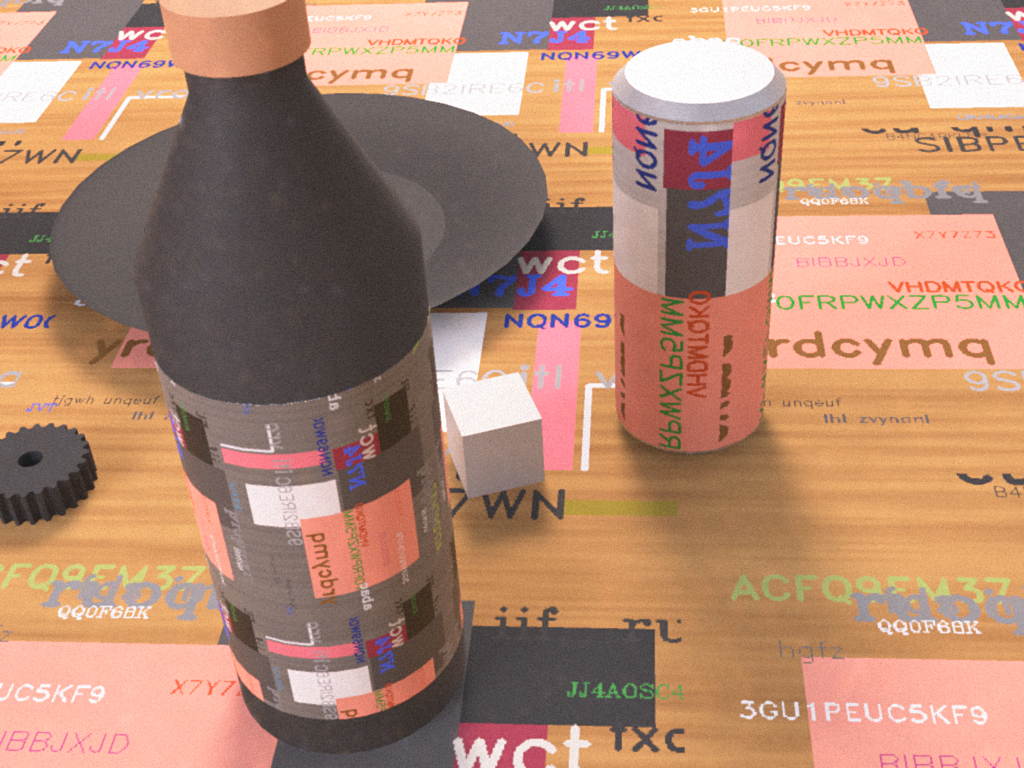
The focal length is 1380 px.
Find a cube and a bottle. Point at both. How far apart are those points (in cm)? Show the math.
Cube: pixel (494, 434), depth ≈ 45.7 cm
Bottle: pixel (301, 389), depth ≈ 31.1 cm
Offset in the image plane ≈ 4.4 cm
Depth offset = 45.7 - 31.1 = 14.6 cm
Straight-line distance = sqrt(offset in the image plane^2 + depth offset^2) = sqrt(4.4^2 + 14.6^2) = 15.2 cm
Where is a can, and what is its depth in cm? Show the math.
Location: (694, 240)
Edges: (699, 40), (699, 453)
Span in the image = 453 - 40 = 413 px
Actual span ≈ 13.9 cm
Depth = focal length * actual span / span in the image = 1380 * 13.9 / 413 = 46.4 cm
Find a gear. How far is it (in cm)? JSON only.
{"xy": [44, 473], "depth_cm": 47.3}
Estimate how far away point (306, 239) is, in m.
0.299
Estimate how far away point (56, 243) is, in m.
0.583
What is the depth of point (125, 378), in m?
0.537
